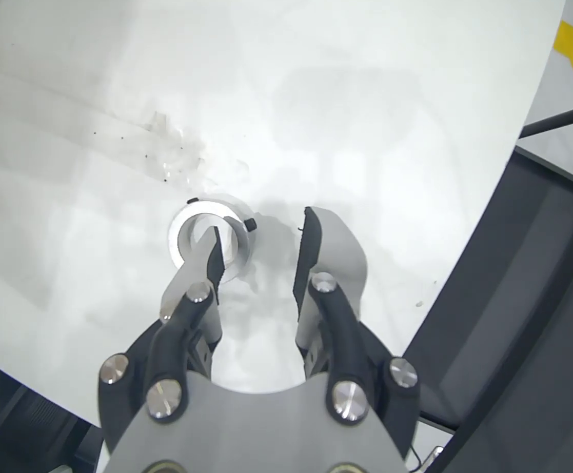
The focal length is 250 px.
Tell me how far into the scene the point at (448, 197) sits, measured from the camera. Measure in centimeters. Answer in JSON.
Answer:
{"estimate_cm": 13.6}
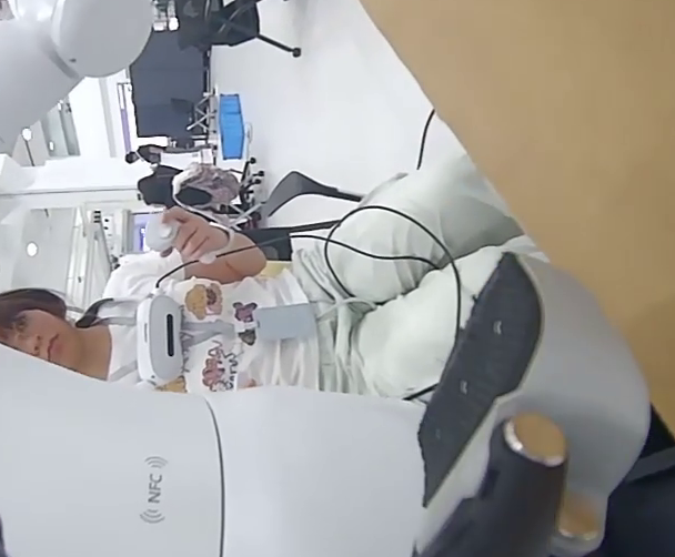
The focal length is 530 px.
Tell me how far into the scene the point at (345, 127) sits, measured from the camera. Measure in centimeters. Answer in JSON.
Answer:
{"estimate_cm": 251.3}
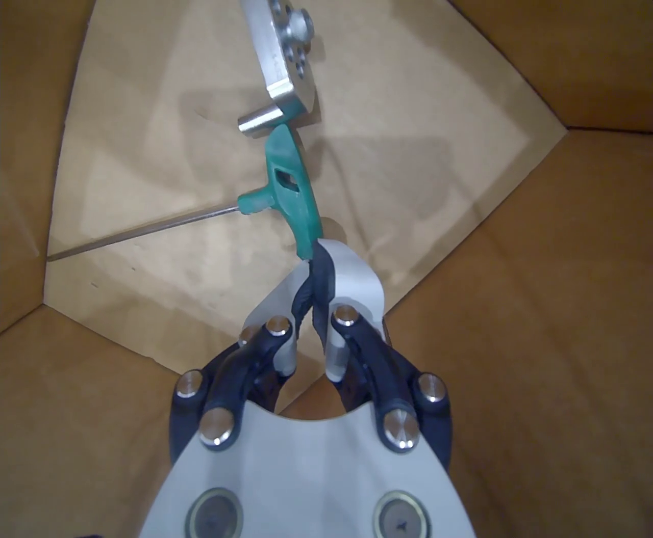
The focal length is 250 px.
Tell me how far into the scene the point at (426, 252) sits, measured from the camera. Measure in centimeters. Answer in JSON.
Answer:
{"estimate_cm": 13.9}
